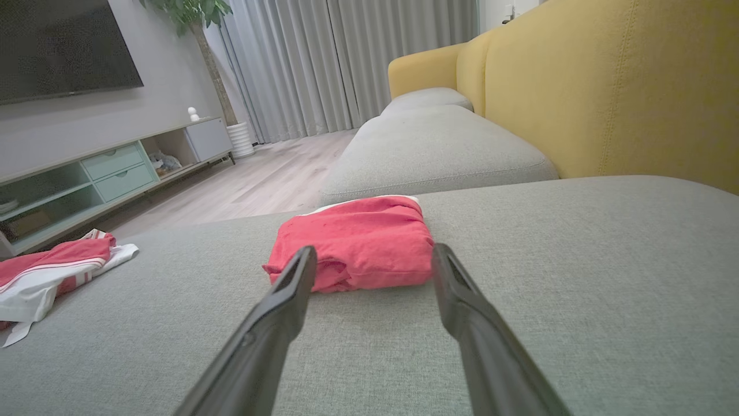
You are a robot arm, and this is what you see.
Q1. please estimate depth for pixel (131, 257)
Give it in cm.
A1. 44

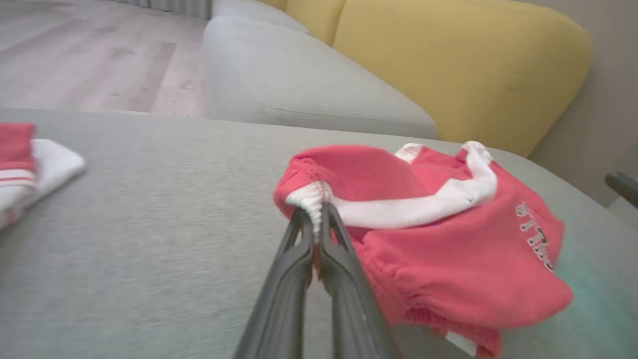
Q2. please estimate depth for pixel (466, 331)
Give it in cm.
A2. 14

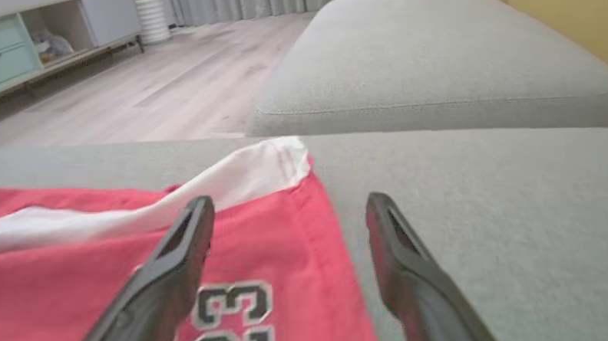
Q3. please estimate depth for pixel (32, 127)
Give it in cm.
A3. 173

